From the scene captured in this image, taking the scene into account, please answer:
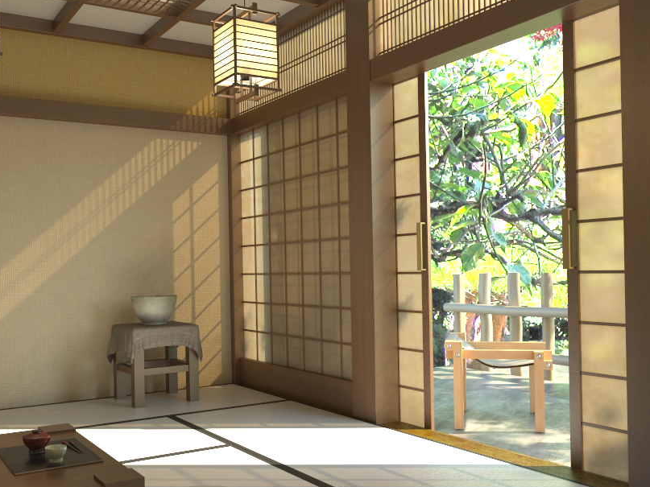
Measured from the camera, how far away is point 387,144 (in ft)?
15.6

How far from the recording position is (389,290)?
4.71 meters

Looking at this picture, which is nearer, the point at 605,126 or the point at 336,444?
the point at 605,126

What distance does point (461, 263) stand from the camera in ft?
34.5

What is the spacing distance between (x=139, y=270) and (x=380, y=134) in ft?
8.07

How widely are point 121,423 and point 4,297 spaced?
1481mm

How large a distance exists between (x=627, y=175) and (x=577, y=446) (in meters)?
1.37

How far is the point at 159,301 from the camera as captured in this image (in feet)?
17.8

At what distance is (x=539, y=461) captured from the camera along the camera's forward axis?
12.1 feet

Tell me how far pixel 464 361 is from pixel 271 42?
3.20m

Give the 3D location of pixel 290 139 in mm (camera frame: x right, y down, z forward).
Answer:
(-277, -824, 5700)

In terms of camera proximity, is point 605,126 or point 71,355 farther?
point 71,355

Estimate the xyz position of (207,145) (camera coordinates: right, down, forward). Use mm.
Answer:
(-1044, -870, 6333)

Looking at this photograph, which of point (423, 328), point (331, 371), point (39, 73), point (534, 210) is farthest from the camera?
point (534, 210)

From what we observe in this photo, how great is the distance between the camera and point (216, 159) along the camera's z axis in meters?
6.38

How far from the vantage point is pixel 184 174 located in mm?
6204

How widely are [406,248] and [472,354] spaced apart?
0.90 metres

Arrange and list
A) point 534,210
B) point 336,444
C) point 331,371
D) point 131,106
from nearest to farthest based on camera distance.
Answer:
point 336,444, point 331,371, point 131,106, point 534,210

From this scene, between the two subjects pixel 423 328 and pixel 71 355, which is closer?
pixel 423 328

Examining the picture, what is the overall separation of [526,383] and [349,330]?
2516 mm

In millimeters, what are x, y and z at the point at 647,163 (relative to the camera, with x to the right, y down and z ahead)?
(1357, -335, 3077)

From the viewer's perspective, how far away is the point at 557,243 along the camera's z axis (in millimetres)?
9960

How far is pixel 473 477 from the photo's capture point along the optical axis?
3398 mm
